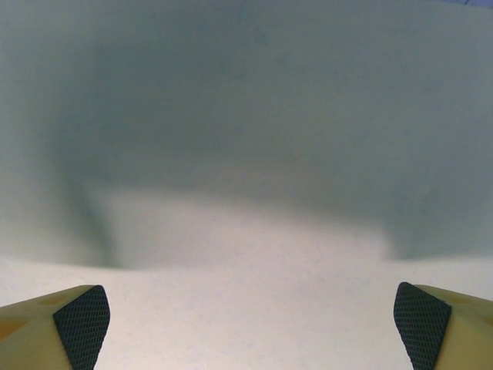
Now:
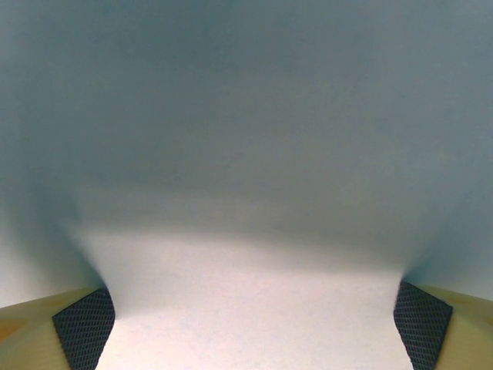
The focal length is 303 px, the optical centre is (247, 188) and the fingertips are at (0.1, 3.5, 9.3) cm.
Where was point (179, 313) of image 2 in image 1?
[186, 294]
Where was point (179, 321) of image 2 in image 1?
[185, 301]
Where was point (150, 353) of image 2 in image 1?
[157, 331]
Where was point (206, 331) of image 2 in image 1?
[207, 312]
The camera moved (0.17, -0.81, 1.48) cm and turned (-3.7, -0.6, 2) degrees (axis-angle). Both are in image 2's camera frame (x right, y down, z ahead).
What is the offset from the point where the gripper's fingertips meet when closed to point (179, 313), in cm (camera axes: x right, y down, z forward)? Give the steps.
Same point in image 1: (186, 294)
Lens distortion: small
With the camera's turn undone = (186, 294) rotated by (3.7, 0.6, -2) degrees = (194, 274)
Parallax in y = 274 - 313 = -39 px
Pixels from centre = 274 - 188 = 86 px
Depth = (focal length × move down - pixels from centre × move ahead) / parallax = (303 × (-0.81) - 86 × 1.48) / (-39) = (-245.43 - 127.28) / (-39) = -372.71 / (-39) = 9.6 cm
Right of the camera = (x - centre x) × depth / focal length = (179 - 247) × 9.6 / 303 = -2.2 cm
Down from the camera = (y - centre y) × depth / focal length = (313 - 188) × 9.6 / 303 = 4.0 cm
Offset = (right, down, depth) - fingertips = (-2.2, 4.0, 9.6) - (0.1, 3.5, 9.3) = (-2.3, 0.5, 0.3) cm
Between the fingers? maybe
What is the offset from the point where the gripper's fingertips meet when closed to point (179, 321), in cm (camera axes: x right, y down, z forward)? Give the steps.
Same point in image 1: (185, 301)
Lens distortion: small
With the camera's turn undone = (185, 301) rotated by (3.7, 0.6, -2) degrees = (193, 281)
Parallax in y = 281 - 321 = -40 px
Pixels from centre = 281 - 188 = 93 px
Depth = (focal length × move down - pixels from centre × move ahead) / parallax = (303 × (-0.81) - 93 × 1.48) / (-40) = (-245.43 - 137.64) / (-40) = -383.07 / (-40) = 9.6 cm
Right of the camera = (x - centre x) × depth / focal length = (179 - 247) × 9.6 / 303 = -2.2 cm
Down from the camera = (y - centre y) × depth / focal length = (321 - 188) × 9.6 / 303 = 4.2 cm
Offset = (right, down, depth) - fingertips = (-2.2, 4.2, 9.6) - (0.1, 3.5, 9.3) = (-2.3, 0.7, 0.3) cm
Between the fingers? maybe
